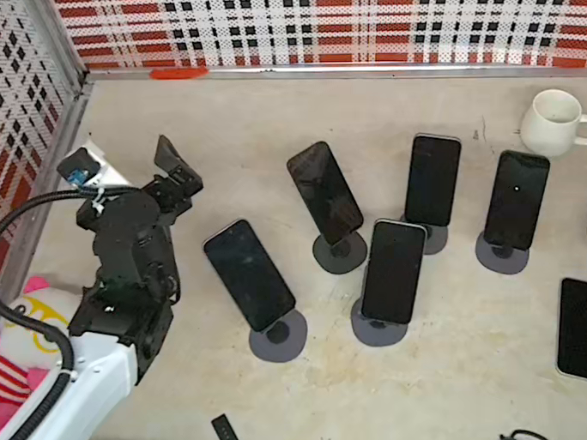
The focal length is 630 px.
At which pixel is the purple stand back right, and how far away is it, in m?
(498, 258), 0.973 m
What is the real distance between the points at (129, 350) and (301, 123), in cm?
62.5
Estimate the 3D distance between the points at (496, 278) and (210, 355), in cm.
43.6
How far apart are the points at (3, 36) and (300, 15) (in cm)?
50.9
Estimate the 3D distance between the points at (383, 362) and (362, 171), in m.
0.329
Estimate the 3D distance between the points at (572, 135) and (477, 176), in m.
0.275
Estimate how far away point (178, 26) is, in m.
1.200
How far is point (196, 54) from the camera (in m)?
1.259
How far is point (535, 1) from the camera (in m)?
1.173
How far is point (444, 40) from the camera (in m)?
1.254
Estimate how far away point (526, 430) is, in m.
0.812
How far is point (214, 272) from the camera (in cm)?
82.0
